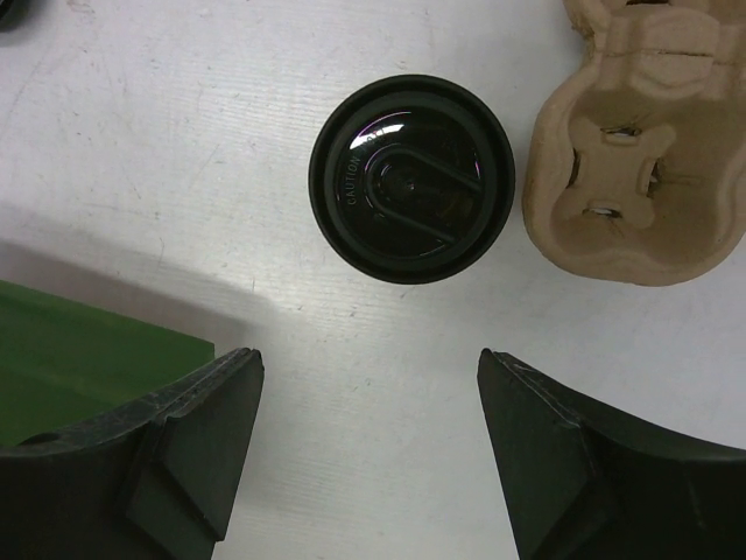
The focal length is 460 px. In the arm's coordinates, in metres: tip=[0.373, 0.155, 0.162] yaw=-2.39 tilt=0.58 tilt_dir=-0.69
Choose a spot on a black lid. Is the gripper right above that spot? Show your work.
Black lid: pixel (413, 175)
Where the gripper would land: (375, 281)
Gap right in the picture ~ 0.016 m
Gap up in the picture ~ 0.047 m
Picture right, in the arm's axes = (cos(yaw), sin(yaw)) = (cos(-2.39), sin(-2.39)) = (-0.731, -0.683)
Picture up, in the arm's axes = (-sin(yaw), cos(yaw)) = (0.683, -0.731)
Move = gap right * picture right + gap up * picture up = 0.016 * (-0.731, -0.683) + 0.047 * (0.683, -0.731) = (0.020, -0.045) m
New position = tip + move = (0.373, 0.155) + (0.020, -0.045) = (0.393, 0.110) m
Length of the move = sqrt(0.020**2 + (-0.045)**2) = 0.049 m
Lined up (within 0.02 m)? 0.049 >= 0.02, so no
